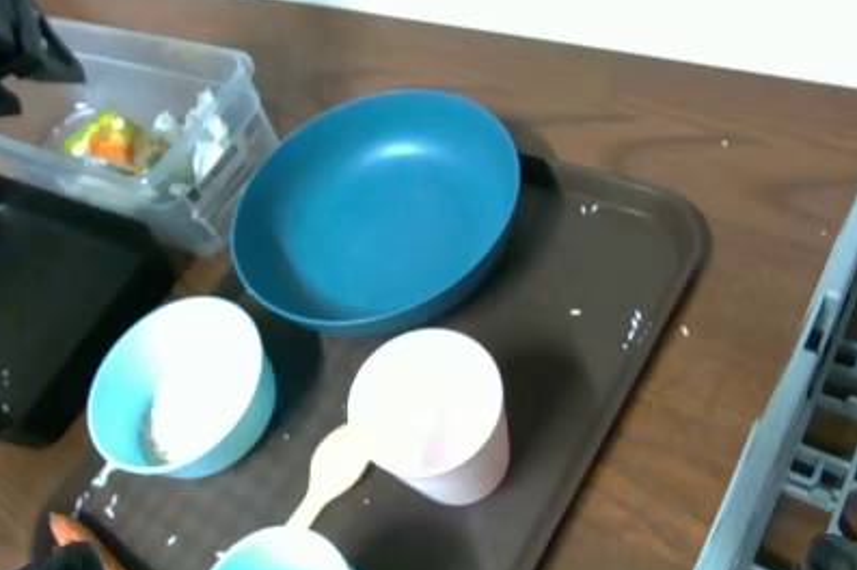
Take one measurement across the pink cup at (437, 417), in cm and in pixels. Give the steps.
Real size ≈ 7.4 cm
Edge pixels: (354, 427), (504, 409)
Apparent size = √((504 - 354)² + (427 - 409)²) = 151 px
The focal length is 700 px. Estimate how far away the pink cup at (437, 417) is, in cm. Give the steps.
Depth = focal length · real size / apparent size = 700 · 7.4 / 151 = 34.3 cm
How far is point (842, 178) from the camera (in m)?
0.441
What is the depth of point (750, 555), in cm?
31.1
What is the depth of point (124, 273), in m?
0.560
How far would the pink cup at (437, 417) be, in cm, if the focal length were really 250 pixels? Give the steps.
Depth = focal length · real size / apparent size = 250 · 7.4 / 151 = 12.3 cm
